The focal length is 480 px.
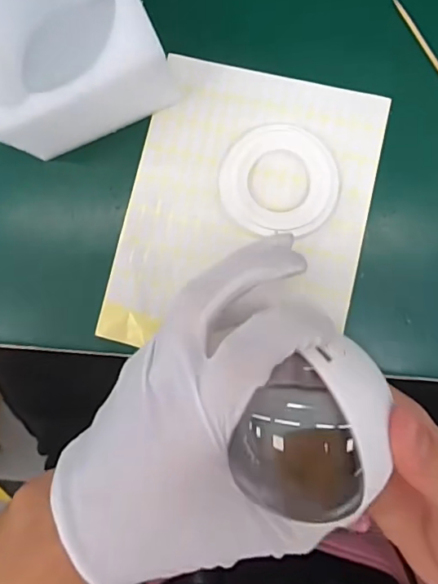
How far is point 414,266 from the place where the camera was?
0.478 m

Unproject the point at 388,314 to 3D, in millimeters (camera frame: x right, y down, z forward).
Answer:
(159, 14, 495)

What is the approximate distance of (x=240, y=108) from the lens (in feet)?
0.989

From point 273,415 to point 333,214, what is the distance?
0.450 ft

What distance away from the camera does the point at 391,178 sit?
1.505 ft

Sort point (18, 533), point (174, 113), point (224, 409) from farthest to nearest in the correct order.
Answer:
point (174, 113), point (18, 533), point (224, 409)

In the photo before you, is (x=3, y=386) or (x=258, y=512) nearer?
(x=258, y=512)

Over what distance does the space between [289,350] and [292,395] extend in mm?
23

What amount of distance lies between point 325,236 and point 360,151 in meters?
0.059

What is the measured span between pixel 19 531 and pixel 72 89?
0.216 metres

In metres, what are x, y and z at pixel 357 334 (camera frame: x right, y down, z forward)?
(0.131, 0.033, 0.503)

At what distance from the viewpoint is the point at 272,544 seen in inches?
9.63

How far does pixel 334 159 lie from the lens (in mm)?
301

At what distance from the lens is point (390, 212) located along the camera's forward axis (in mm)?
471

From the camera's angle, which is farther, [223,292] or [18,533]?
[18,533]

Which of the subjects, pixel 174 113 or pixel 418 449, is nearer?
pixel 418 449

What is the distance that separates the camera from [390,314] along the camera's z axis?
1.624 feet

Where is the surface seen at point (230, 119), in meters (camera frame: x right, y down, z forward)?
(0.008, -0.114, 0.303)

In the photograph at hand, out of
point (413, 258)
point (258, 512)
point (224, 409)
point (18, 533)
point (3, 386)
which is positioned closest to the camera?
point (224, 409)

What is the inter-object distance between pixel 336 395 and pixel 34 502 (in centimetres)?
15.9

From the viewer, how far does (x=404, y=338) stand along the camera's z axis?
0.493 m

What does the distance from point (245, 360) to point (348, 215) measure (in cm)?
14.3

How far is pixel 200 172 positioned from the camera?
308mm
